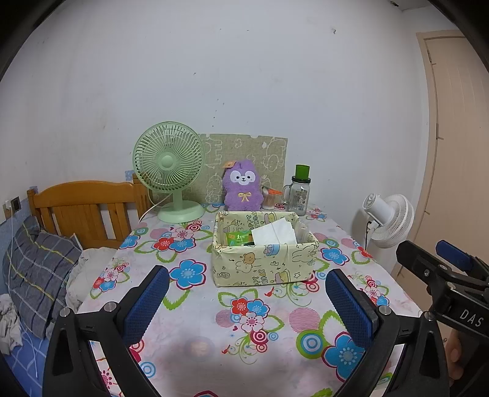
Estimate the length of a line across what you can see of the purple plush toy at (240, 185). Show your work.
True span ~ 12.8 cm
Edges: (224, 187), (259, 184)
Span in pixels = sqrt((259 - 224)**2 + (187 - 184)**2) = 35 px
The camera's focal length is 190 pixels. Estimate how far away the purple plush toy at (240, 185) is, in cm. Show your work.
Depth = focal length * true span / span in pixels = 190 * 12.8 / 35 = 69.5 cm
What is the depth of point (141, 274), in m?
0.354
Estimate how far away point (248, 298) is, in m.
0.325
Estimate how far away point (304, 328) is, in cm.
26.1
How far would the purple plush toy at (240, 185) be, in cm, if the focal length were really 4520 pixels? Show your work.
Depth = focal length * true span / span in pixels = 4520 * 12.8 / 35 = 1653.0 cm
